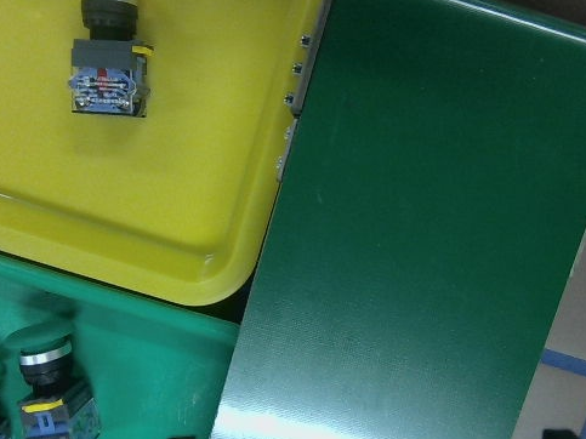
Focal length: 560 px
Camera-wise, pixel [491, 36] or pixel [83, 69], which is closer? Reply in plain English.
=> It's pixel [491, 36].
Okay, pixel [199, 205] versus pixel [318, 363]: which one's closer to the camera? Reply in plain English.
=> Pixel [318, 363], I think.
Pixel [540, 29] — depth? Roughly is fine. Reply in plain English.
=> It's 0.26 metres away.
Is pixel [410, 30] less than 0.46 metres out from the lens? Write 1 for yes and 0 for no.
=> 1
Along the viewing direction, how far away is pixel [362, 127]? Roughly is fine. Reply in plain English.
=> About 0.27 metres from the camera.
